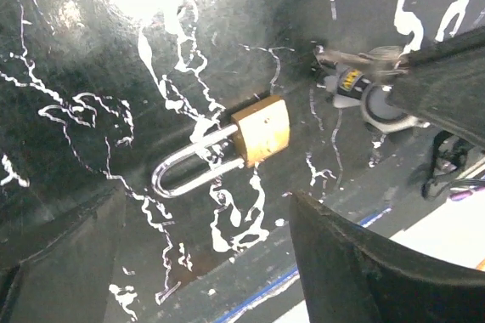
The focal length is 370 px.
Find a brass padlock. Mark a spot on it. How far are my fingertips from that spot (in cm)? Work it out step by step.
Where the fingertips would meet: pixel (204, 196), depth ~ 14.9 cm
Brass padlock: pixel (258, 128), depth ~ 17.8 cm
Forward = object depth - fingertip depth = 17.8 - 14.9 = 2.9 cm
Right of the fingertips ~ 2.5 cm
Down from the fingertips ~ -2.9 cm
Total distance = sqrt(forward**2 + right**2 + down**2) = sqrt(2.9**2 + 2.5**2 + (-2.9)**2) = 4.8 cm
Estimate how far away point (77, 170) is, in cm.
15.3
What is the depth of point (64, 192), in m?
0.15
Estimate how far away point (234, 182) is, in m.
0.21
